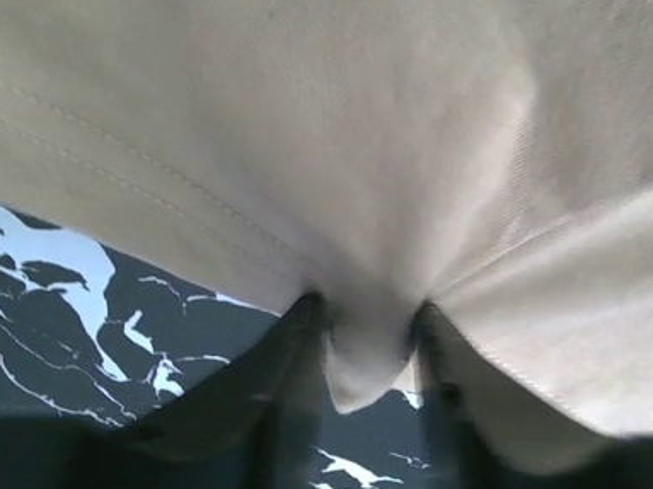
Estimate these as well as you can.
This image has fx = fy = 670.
Does the spot at 75,23 appear closer to the camera than the spot at 265,481 in this picture? Yes or no?
no
For my depth test, please say which of the spot at 403,345 and the spot at 205,0 is the farther object.
the spot at 403,345
Tell me whether the spot at 440,92 is closer to the camera than the spot at 251,338. Yes or no?
yes
Depth of the spot at 225,138 from the viewer? A rough figure will do.
0.13 metres
